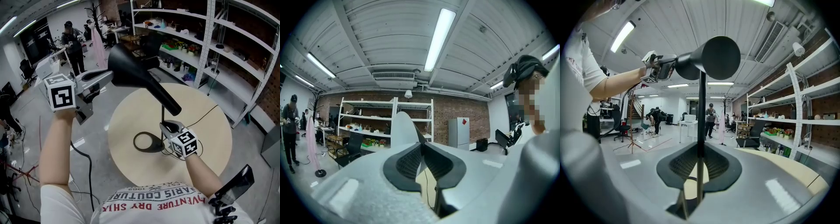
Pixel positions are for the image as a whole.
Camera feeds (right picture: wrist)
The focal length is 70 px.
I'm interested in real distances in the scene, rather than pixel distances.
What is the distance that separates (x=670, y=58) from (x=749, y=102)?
120.10 inches

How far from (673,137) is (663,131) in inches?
46.86

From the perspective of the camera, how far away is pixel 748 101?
2.353 m

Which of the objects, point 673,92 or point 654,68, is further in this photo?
point 673,92

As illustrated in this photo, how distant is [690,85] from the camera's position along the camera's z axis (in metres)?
3.857

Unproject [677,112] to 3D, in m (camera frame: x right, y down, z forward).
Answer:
(-1.874, 0.124, 4.961)

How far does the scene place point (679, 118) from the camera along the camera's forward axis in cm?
509.0

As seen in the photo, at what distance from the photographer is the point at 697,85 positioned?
379.6 centimetres

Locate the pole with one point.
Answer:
(700,131)

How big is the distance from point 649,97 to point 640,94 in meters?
1.157

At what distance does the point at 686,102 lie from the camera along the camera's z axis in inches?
204.19

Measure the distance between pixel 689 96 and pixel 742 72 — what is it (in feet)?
12.889

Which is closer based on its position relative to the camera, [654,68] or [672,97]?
[654,68]

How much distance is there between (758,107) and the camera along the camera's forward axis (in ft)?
6.735

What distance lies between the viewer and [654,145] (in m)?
1.703

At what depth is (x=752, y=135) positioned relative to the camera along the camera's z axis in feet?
4.548

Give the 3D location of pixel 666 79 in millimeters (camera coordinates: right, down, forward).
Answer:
(-169, -149, 275)

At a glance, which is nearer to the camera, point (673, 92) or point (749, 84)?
point (749, 84)
